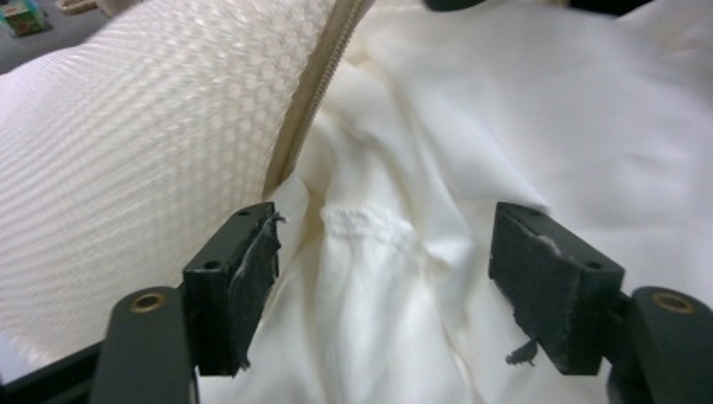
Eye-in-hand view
<question>I'd like to know which is nearer the camera: the surface at (32,37) or the surface at (118,354).</question>
<answer>surface at (118,354)</answer>
<question>Give the depth of the surface at (607,285) relative to the camera. Answer in metres. Digits only.</question>
<answer>0.069</answer>
<question>Please report the distance between the lens and the surface at (214,354). Answer in metres. Digits only.</question>
<answer>0.068</answer>
<question>What is the direct line distance between the surface at (214,354) and the surface at (607,285) (metres)? Digits only.</question>
<answer>0.076</answer>
<question>Please estimate how far the surface at (118,354) lies from the surface at (32,37). Answer in metres. Digits only.</question>
<answer>2.245</answer>
